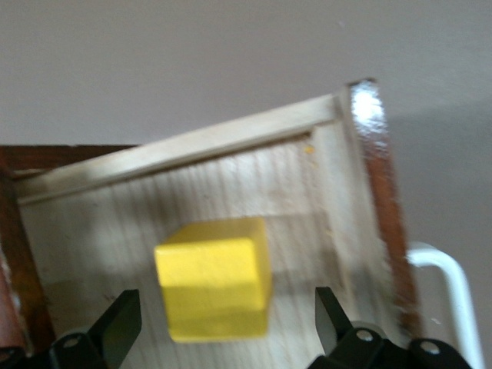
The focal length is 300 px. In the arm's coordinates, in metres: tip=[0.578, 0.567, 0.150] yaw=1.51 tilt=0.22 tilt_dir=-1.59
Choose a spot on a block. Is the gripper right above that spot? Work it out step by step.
Block: pixel (216, 277)
Where the gripper would land: (228, 293)
Offset right in the picture ≈ 0.003 m
Offset up in the picture ≈ 0.023 m
Picture right, in the arm's axes = (cos(yaw), sin(yaw)) = (cos(1.51), sin(1.51)) = (0.061, 0.998)
Picture up, in the arm's axes = (-sin(yaw), cos(yaw)) = (-0.998, 0.061)
Move = offset right · picture right + offset up · picture up = 0.003 · (0.061, 0.998) + 0.023 · (-0.998, 0.061) = (-0.023, 0.004) m
Goal = tip + move = (0.578, 0.567) + (-0.023, 0.004) = (0.555, 0.571) m
Length of the move = √((-0.023)² + 0.004²) = 0.023 m
Lined up (within 0.02 m)? 0.023 ≥ 0.02, so no
